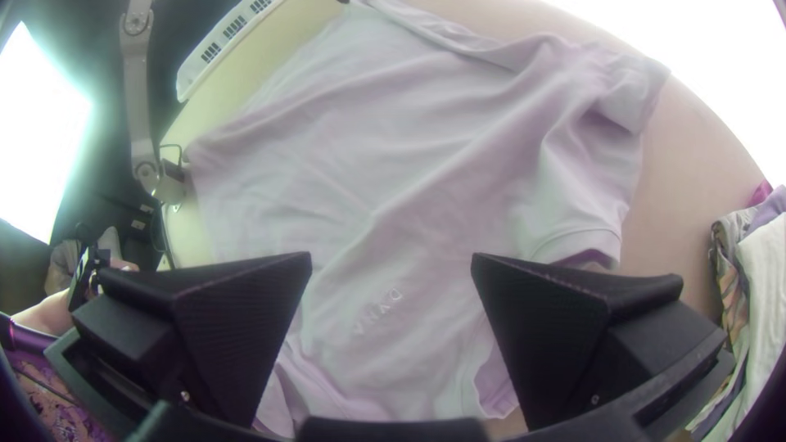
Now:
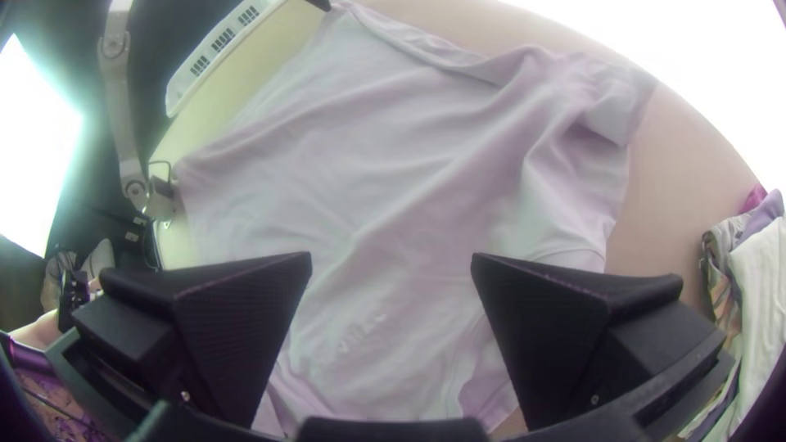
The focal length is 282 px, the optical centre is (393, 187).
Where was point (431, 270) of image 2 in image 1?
[449, 250]
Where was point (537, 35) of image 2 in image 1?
[552, 25]
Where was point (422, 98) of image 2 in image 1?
[440, 82]
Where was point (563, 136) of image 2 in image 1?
[579, 121]
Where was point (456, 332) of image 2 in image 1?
[473, 313]
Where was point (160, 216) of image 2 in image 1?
[169, 200]
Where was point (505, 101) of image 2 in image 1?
[522, 86]
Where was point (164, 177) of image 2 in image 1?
[175, 160]
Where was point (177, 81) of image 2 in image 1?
[187, 68]
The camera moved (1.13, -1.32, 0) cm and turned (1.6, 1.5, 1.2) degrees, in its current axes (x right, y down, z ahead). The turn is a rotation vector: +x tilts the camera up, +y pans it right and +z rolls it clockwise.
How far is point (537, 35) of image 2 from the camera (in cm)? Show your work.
In image 1: (552, 25)
Lens distortion: too large to triangulate
Depth ≈ 32.1 cm
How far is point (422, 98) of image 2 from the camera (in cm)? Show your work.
In image 1: (440, 82)
Lens distortion: small
With the camera's turn undone = (440, 82) rotated by (-1.6, -1.5, -1.2) degrees = (430, 90)
Parallax in x = 430 - 422 = 8 px, too small to triangulate
Depth ≈ 33.4 cm
